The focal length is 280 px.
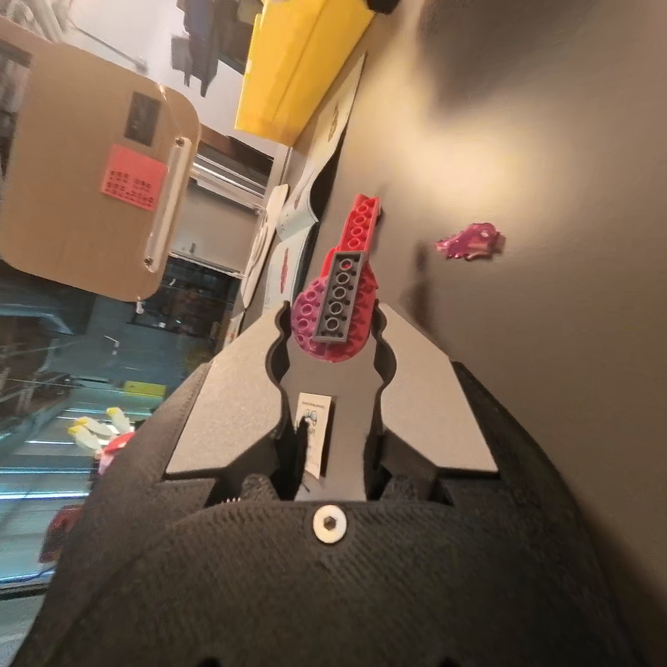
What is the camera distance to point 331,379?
7.64 inches

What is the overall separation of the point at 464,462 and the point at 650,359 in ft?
0.170

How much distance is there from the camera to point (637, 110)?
8.1 cm

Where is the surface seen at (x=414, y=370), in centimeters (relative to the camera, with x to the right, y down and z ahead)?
(2.6, 1.2, 9.1)

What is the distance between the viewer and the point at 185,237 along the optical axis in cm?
372.3

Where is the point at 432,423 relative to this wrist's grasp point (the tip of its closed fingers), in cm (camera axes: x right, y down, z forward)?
(2.6, 3.9, -7.9)

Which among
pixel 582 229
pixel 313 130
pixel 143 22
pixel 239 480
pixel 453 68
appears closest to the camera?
pixel 239 480

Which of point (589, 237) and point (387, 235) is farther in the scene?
point (387, 235)

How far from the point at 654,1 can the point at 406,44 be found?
0.620 ft

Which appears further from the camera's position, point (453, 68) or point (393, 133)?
point (393, 133)

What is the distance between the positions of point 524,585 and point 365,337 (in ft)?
0.301

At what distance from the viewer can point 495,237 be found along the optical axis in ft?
0.362

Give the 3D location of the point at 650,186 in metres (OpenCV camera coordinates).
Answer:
(0.085, -0.039, 0.075)

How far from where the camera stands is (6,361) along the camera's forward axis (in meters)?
3.863

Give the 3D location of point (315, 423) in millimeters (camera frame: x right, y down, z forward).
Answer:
(-13, 63, 193)

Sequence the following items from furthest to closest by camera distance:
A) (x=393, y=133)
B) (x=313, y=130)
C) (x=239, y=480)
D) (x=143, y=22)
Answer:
(x=143, y=22) → (x=313, y=130) → (x=393, y=133) → (x=239, y=480)

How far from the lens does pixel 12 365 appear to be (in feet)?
13.021

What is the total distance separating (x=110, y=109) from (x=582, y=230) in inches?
24.32

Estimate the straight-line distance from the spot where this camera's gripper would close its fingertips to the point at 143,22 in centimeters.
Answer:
616.1

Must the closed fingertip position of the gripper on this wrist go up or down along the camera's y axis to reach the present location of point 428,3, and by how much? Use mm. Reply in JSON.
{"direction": "up", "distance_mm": 226}

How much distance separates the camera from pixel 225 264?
3.962 metres

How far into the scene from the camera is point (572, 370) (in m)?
0.080

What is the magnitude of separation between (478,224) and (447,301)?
32mm

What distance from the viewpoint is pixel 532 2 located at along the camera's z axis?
12.3 centimetres

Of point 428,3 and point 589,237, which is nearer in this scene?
point 589,237

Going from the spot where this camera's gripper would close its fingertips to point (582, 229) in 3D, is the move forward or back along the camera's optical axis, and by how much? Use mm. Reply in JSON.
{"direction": "back", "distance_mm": 66}

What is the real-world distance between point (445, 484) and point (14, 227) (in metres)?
0.658
